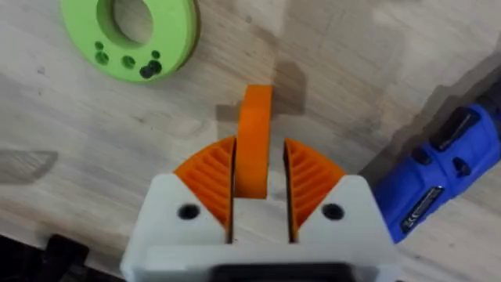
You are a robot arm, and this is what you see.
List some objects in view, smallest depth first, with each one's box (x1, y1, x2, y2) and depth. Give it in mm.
green plastic ring: [60, 0, 197, 82], 193 mm
blue cordless rotary tool: [374, 82, 501, 243], 209 mm

